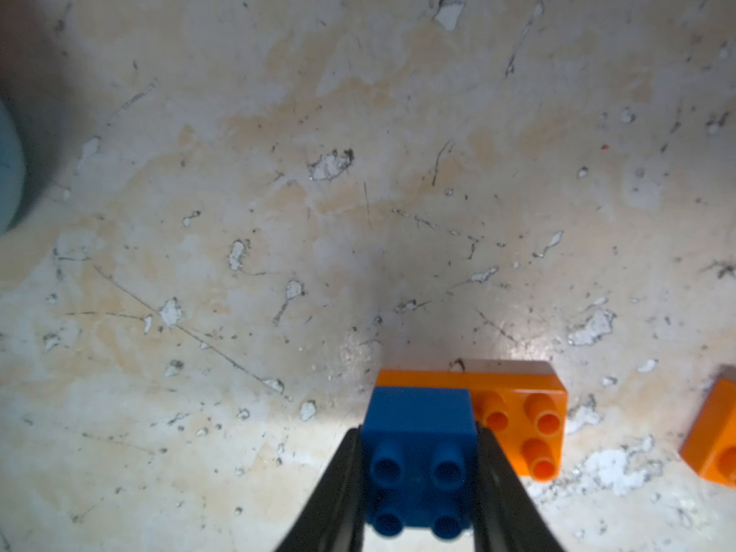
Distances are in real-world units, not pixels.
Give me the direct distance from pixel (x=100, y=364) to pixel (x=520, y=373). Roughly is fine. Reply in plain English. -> The estimated distance from pixel (x=520, y=373) to pixel (x=100, y=364) is 14 centimeters.
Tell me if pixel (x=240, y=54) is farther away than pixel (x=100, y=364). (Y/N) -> N.
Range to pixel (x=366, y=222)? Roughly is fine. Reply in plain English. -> From the viewpoint of this photo, pixel (x=366, y=222) is 9 centimeters away.
